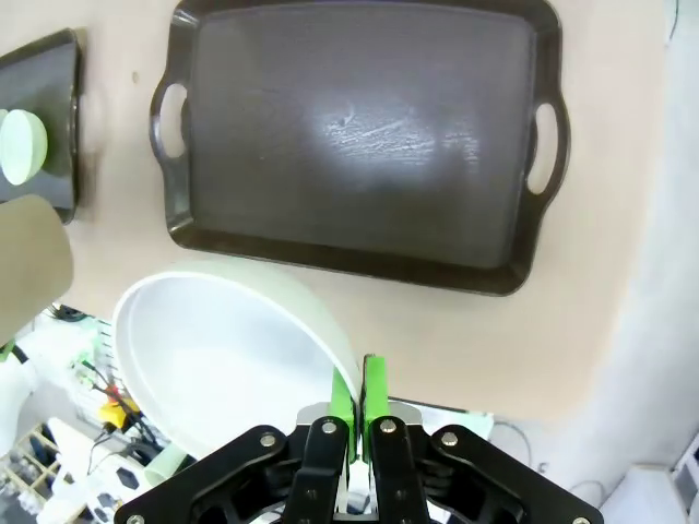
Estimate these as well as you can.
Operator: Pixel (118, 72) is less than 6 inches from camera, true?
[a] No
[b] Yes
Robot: [a] No
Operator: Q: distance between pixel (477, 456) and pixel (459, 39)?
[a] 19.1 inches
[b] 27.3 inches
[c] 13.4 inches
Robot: [c] 13.4 inches
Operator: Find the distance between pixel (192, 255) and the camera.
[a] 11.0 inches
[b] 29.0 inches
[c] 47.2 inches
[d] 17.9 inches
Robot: [d] 17.9 inches
